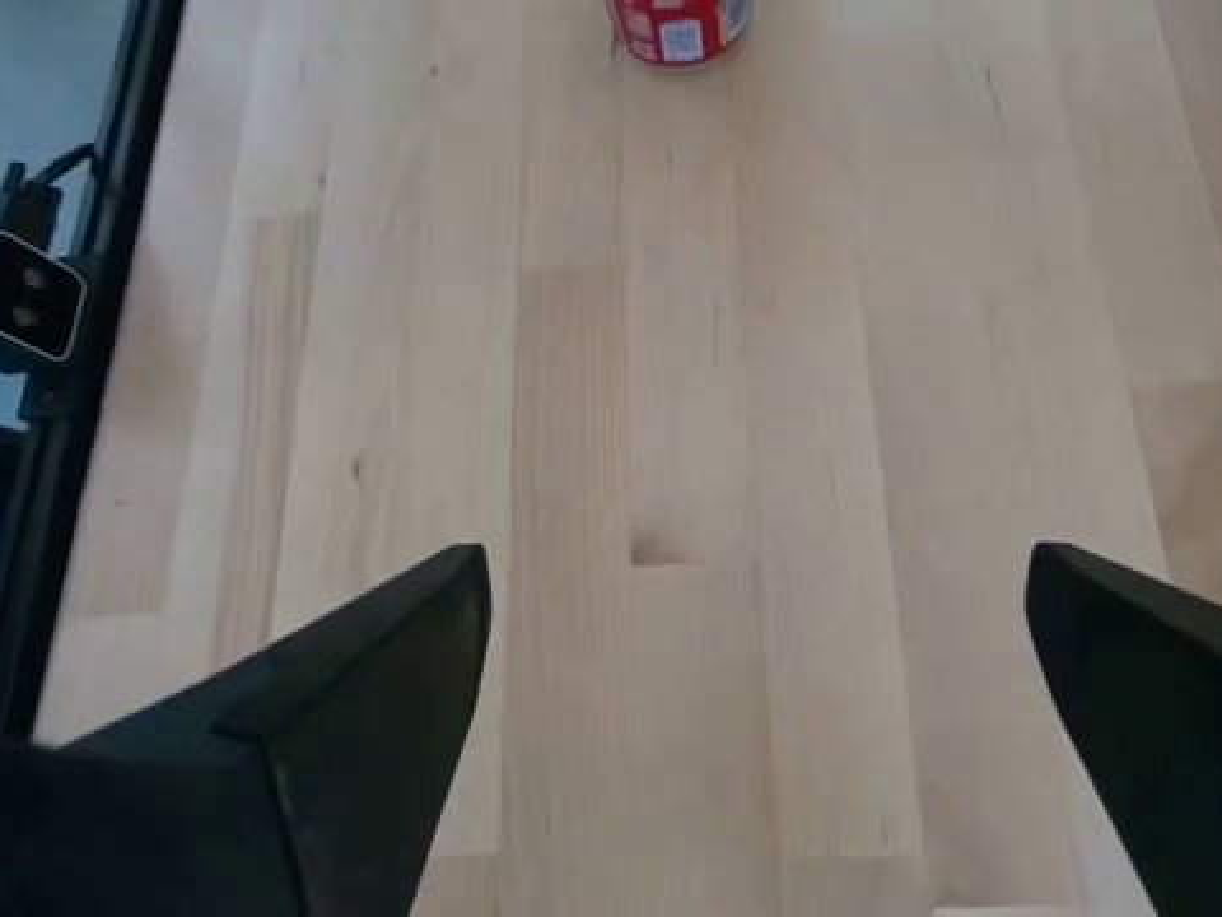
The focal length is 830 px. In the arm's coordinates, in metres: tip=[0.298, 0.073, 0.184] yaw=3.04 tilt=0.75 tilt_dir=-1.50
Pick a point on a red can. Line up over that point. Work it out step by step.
Red can: pixel (665, 42)
Going straight down, the gripper lands at: (797, 718)
Offset right in the image ≈ -0.043 m
Offset up in the image ≈ 0.282 m
Image right, in the arm's axes = (cos(yaw), sin(yaw)) = (cos(3.04), sin(3.04)) = (-0.995, 0.101)
Image up, in the arm's axes = (-sin(yaw), cos(yaw)) = (-0.101, -0.995)
Move = offset right · image right + offset up · image up = -0.043 · (-0.995, 0.101) + 0.282 · (-0.101, -0.995) = (0.014, -0.285) m
New position = tip + move = (0.298, 0.073) + (0.014, -0.285) = (0.312, -0.212) m
Distance to move = √(0.014² + (-0.285)²) = 0.285 m
Already lined up (within 0.02 m)? 0.285 ≥ 0.02, so no
